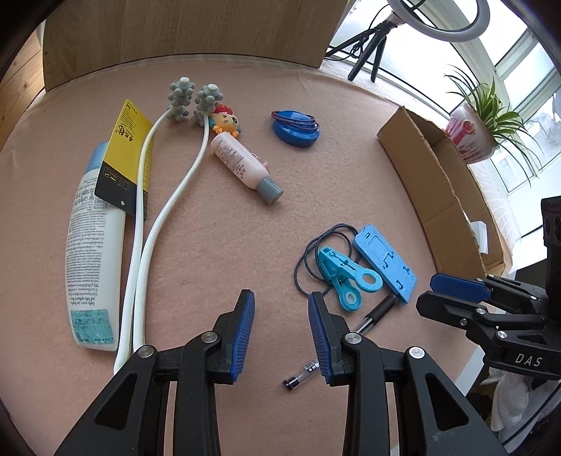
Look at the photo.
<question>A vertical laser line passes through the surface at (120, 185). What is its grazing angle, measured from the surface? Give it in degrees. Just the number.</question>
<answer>29</answer>
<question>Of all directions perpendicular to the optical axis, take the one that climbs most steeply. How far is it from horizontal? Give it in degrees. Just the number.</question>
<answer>31</answer>
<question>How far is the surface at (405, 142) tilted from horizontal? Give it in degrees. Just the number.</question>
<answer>86</answer>
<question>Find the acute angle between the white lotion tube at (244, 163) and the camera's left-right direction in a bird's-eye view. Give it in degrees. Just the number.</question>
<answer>41</answer>
